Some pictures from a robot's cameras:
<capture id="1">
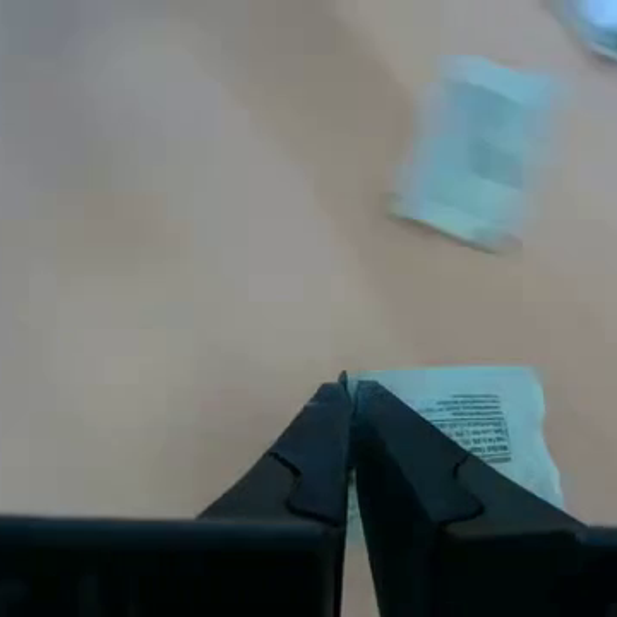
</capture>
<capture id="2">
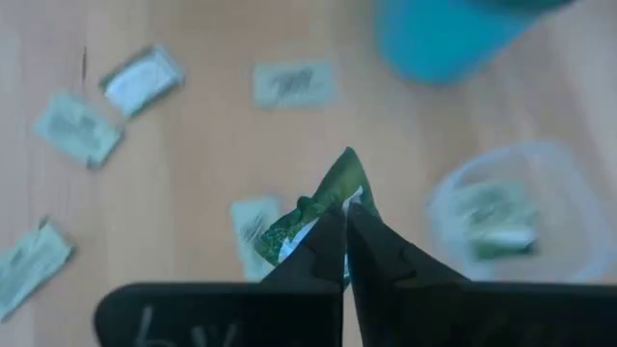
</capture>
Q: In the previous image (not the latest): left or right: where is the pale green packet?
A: right
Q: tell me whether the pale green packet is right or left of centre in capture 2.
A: left
